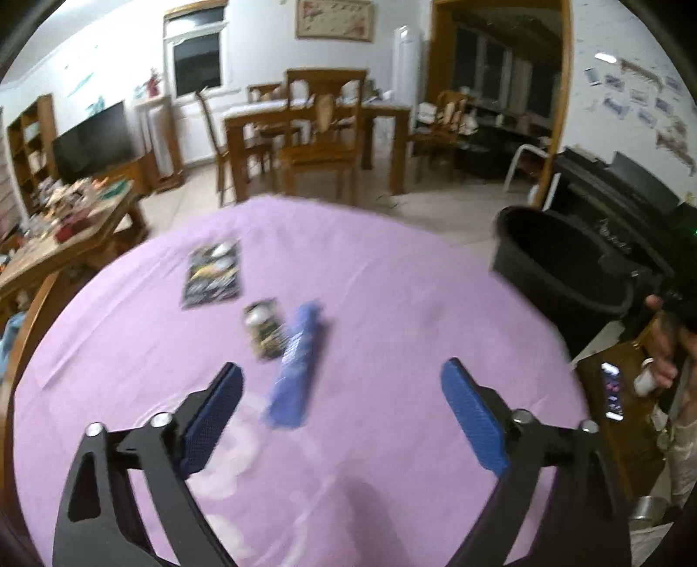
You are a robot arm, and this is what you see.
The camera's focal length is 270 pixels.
Need depth of the spot at pixel (x=163, y=217) from the camera.
[A] 1973 mm [B] 482 mm [C] 3992 mm [D] 975 mm
A
Need depth of the spot at pixel (x=377, y=488) from the camera.
[A] 123 mm [B] 232 mm
A
Need depth of the spot at pixel (x=419, y=516) from the camera.
[A] 60 mm [B] 107 mm
B
Need depth of the spot at pixel (x=497, y=295) from the camera.
[A] 537 mm [B] 237 mm [C] 158 mm [D] 357 mm
B
Need depth of the spot at pixel (x=300, y=169) from the camera.
[A] 2643 mm [B] 1472 mm [C] 820 mm
B
